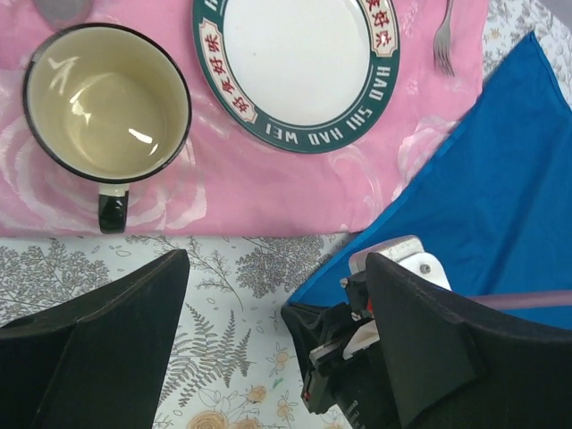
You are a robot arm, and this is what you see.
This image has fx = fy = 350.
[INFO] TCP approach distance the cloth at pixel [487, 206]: 8 in
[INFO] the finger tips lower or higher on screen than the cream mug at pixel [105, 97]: lower
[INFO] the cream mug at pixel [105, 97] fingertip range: 8 in
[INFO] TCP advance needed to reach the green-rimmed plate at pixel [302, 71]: 9 in
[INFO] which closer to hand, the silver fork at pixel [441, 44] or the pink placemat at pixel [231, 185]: the pink placemat
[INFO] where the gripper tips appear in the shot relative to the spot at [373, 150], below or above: below
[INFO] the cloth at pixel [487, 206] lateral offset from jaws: right by 10 in
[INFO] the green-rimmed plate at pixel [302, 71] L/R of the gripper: right
